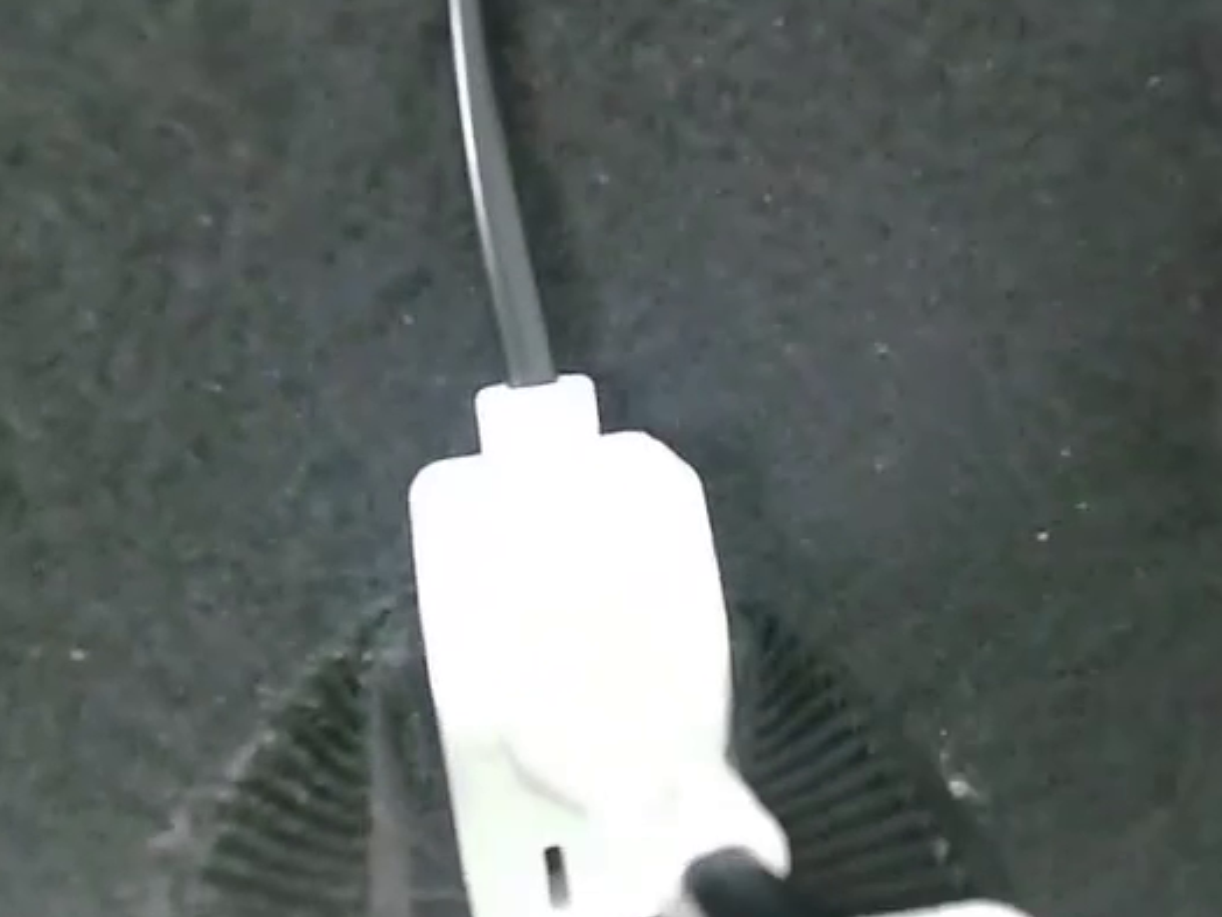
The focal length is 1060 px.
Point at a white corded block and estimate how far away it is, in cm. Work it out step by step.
Position in the image: (572, 593)
Opposite edges: (433, 686), (726, 618)
Size in the image = √((726 - 433)² + (686 - 618)²) = 301 px
Real size ≈ 2.9 cm
Depth = focal length · real size / size in the image = 1060 · 2.9 / 301 = 10.2 cm
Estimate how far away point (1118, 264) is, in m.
0.113
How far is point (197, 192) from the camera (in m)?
0.103
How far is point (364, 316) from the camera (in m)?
0.109
